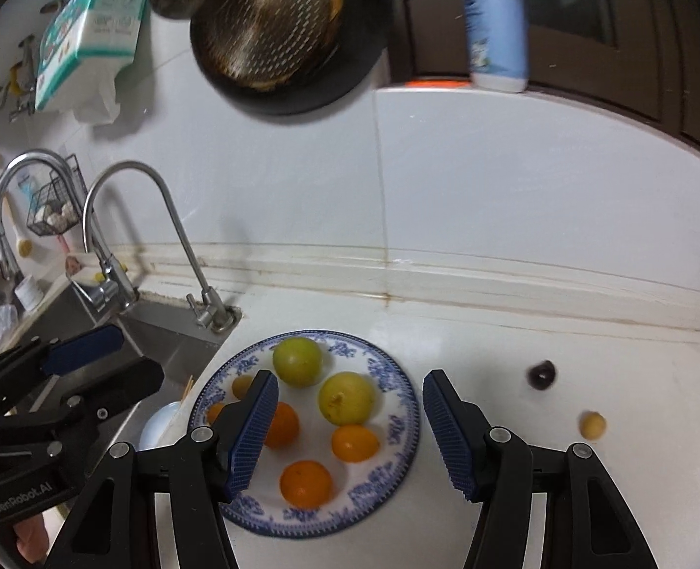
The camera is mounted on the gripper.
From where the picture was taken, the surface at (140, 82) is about 0.287 m away.
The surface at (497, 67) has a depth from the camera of 0.203 m.
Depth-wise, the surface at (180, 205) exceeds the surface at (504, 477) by 0.360 m.
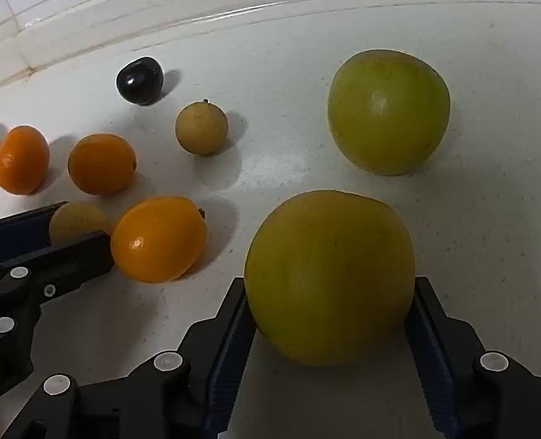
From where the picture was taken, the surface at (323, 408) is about 0.112 m away.
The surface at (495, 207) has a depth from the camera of 0.137 m.
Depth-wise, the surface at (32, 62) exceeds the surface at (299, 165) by 0.154 m.
